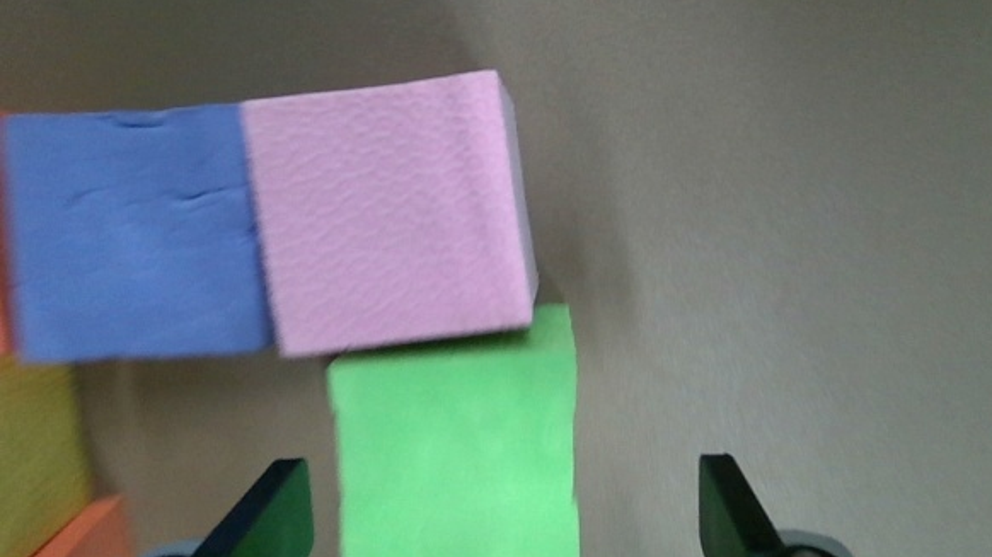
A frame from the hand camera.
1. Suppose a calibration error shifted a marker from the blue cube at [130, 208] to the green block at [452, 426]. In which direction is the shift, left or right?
Right.
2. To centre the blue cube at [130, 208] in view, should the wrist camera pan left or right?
Left.
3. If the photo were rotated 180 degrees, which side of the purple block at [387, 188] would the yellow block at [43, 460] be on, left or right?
Right.
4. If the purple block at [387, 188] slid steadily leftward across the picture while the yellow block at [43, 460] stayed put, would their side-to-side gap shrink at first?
Yes.
